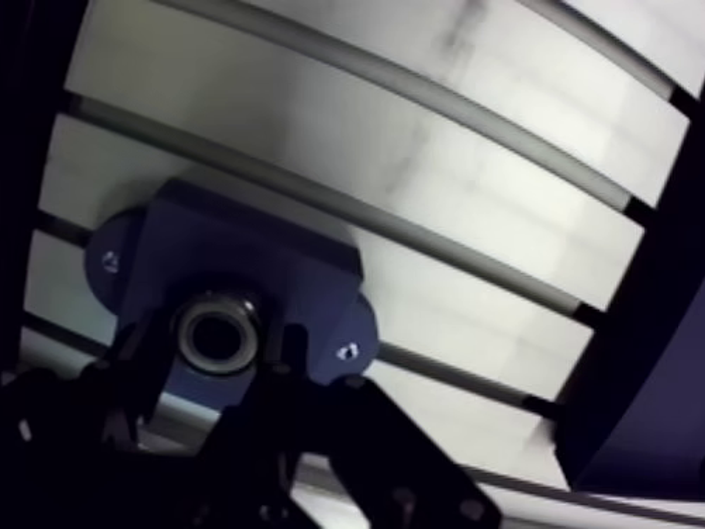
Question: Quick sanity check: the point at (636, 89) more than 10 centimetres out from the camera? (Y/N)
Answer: Y

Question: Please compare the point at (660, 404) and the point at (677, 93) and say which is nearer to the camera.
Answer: The point at (677, 93)

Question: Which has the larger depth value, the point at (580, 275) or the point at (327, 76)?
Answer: The point at (580, 275)

